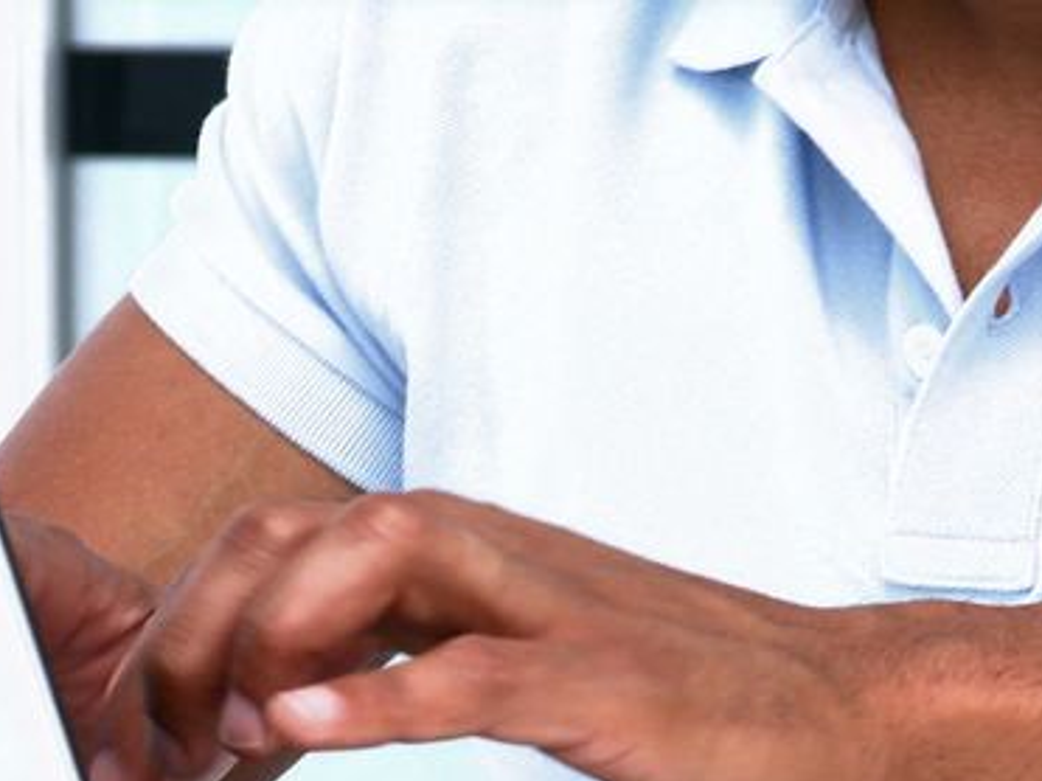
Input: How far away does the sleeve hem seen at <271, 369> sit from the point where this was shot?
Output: approximately 176.1 centimeters
